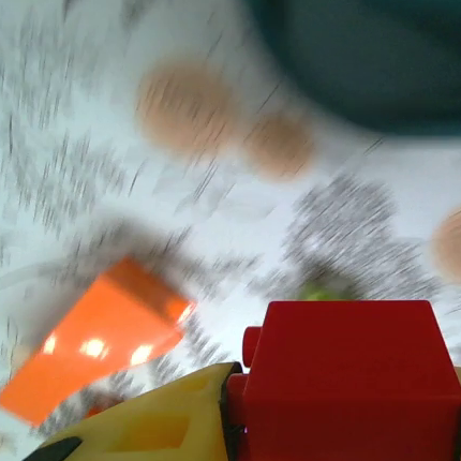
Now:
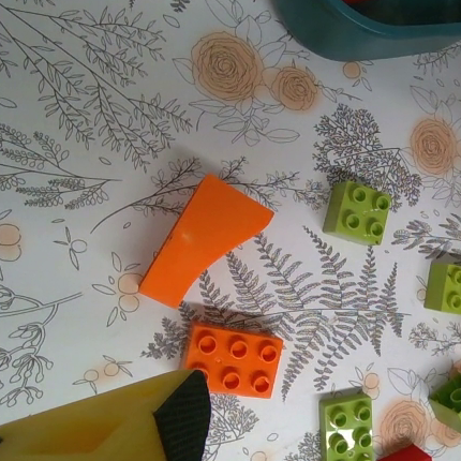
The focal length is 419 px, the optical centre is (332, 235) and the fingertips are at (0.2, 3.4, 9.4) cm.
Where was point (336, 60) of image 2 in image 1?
[344, 117]
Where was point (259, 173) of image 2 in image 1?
[207, 251]
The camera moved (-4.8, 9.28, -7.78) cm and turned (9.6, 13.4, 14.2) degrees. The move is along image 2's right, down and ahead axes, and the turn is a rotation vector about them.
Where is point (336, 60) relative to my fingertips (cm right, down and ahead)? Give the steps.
Match in image 1: (344, 117)
Lens distortion: small
Corrected for the turn = (344, 117) rotated by (-9.6, -13.4, -14.2) degrees = (226, 200)
Disparity in y = 200 - 60 = 140 px
Pixels from centre = 200 - 235 = -35 px
Depth = (focal length · move down - pixels from centre · move ahead) / disparity = (419 · 9.28 - (-35) · (-7.78)) / 140 = (3888.32 - 272.3) / 140 = 3616.02 / 140 = 25.8 cm
Right of the camera = (x - centre x) · depth / focal length = (336 - 332) · 25.8 / 419 = 0.2 cm
Down from the camera = (y - centre y) · depth / focal length = (60 - 235) · 25.8 / 419 = -10.8 cm
From the fingertips = (right, down, depth) - fingertips = (0.2, -10.8, 25.8) - (0.2, 3.4, 9.4) = (0.0, -14.2, 16.4) cm
If I closed now, would that point be between the fingertips? no
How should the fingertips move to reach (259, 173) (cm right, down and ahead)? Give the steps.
Match in image 1: (207, 251)
Lens distortion: small
Corrected for the turn = (207, 251) rotated by (-9.6, -13.4, -14.2) degrees = (104, 376)
Disparity in y = 376 - 173 = 203 px
Pixels from centre = 376 - 235 = 141 px
Depth = (focal length · move down - pixels from centre · move ahead) / disparity = (419 · 9.28 - 141 · (-7.78)) / 203 = (3888.32 - (-1096.98)) / 203 = 4985.3 / 203 = 24.6 cm
Right of the camera = (x - centre x) · depth / focal length = (259 - 332) · 24.6 / 419 = -4.3 cm
Down from the camera = (y - centre y) · depth / focal length = (173 - 235) · 24.6 / 419 = -3.6 cm
From the fingertips = (right, down, depth) - fingertips = (-4.3, -3.6, 24.6) - (0.2, 3.4, 9.4) = (-4.5, -7.0, 15.2) cm
If I closed now, would that point be between the fingertips? no
